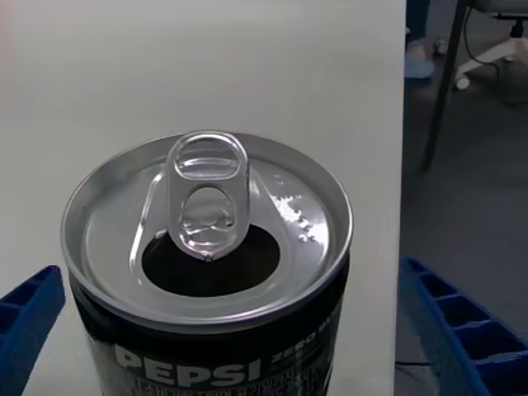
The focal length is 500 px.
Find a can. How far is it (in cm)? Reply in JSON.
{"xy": [211, 303], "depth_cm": 7.7}
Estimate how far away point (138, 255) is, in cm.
8.7
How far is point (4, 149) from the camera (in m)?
0.30
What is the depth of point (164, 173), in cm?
10.5
